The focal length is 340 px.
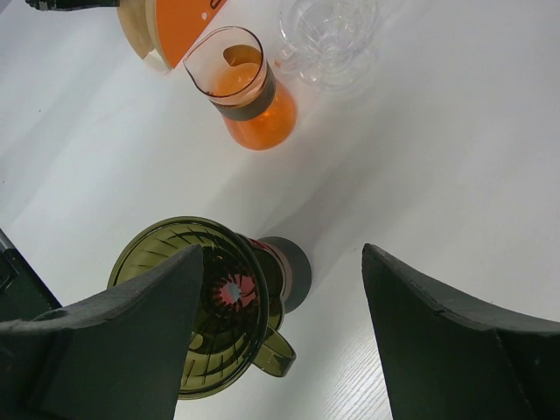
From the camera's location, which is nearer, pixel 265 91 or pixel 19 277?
pixel 265 91

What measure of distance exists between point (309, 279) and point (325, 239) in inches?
1.96

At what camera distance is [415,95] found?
1.311 ft

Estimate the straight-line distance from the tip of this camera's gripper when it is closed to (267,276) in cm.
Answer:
11.8

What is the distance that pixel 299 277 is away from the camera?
1.268 ft

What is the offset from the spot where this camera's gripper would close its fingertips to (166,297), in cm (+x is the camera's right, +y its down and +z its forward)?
(-3.5, 0.9, -4.5)

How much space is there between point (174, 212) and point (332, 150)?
0.215m

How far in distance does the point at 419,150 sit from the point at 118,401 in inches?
15.11

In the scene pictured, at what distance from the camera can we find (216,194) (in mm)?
433

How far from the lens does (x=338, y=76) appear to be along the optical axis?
0.423m

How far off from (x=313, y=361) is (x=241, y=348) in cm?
20.2

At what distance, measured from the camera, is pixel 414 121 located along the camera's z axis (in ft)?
1.297

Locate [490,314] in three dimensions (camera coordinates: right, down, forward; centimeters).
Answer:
(4.5, 2.2, 7.4)

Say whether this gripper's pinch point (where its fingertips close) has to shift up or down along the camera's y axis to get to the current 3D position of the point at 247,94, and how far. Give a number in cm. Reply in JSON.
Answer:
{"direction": "up", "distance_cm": 12.7}

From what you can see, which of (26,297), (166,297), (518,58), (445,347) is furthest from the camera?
(26,297)

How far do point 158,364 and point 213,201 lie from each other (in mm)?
344

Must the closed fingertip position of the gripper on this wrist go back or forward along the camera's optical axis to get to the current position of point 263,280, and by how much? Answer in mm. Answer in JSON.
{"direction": "forward", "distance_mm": 44}

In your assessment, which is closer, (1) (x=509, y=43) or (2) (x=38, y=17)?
(1) (x=509, y=43)

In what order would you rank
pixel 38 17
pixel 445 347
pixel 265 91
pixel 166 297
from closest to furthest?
pixel 445 347
pixel 166 297
pixel 265 91
pixel 38 17

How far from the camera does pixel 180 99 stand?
0.466 m

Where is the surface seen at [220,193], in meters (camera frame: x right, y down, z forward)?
(-0.079, -0.023, 0.432)

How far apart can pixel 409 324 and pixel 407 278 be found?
1.4 cm

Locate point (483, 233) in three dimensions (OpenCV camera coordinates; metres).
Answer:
(0.213, 0.022, 0.362)

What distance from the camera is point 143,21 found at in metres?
0.441

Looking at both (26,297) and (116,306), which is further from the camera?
(26,297)

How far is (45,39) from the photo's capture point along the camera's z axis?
535 mm

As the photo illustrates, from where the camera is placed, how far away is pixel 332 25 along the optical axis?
43.5 cm
